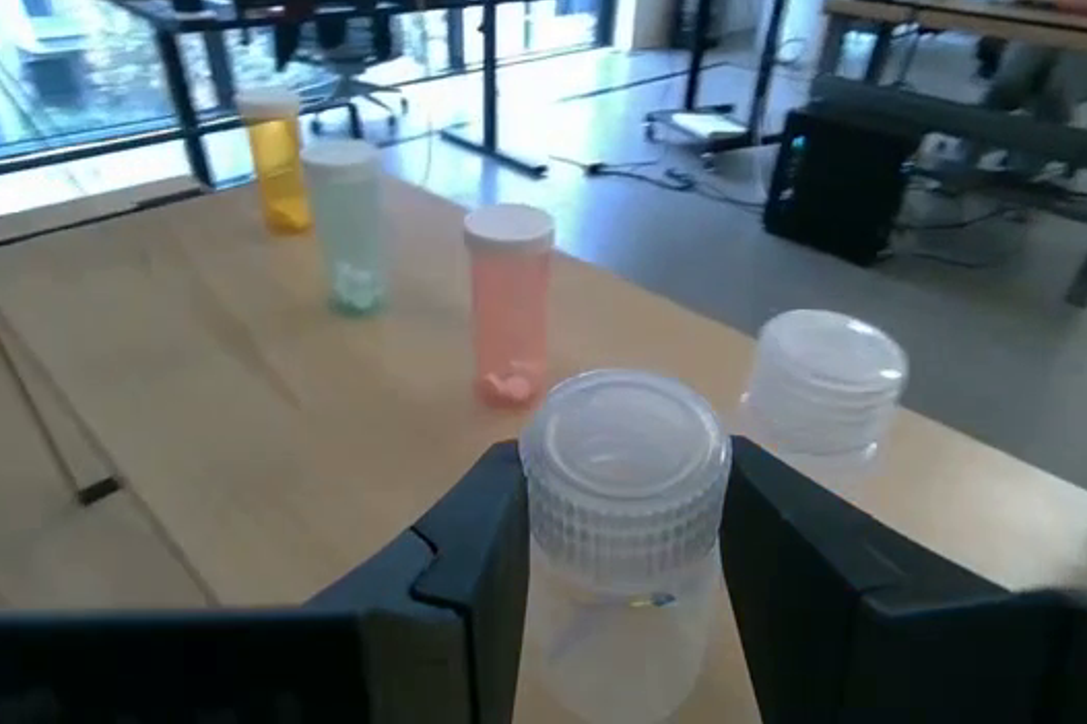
(1) What should the robot do to move the pink bottle located at column 508, row 229 to where the cap located at column 621, row 442 is? Give the distances along the camera's left/right, up/down and forward/back.
A. 24 mm right, then 48 mm down, then 85 mm back
B. 24 mm left, then 48 mm down, then 85 mm back
C. 24 mm left, then 48 mm up, then 85 mm back
D. 24 mm right, then 48 mm up, then 85 mm back
Solution: A. 24 mm right, then 48 mm down, then 85 mm back
(2) Considering the gripper fingers open to 10 mm, is the pink bottle narrow enough to fit between them?
A. Yes
B. No
Solution: B. No
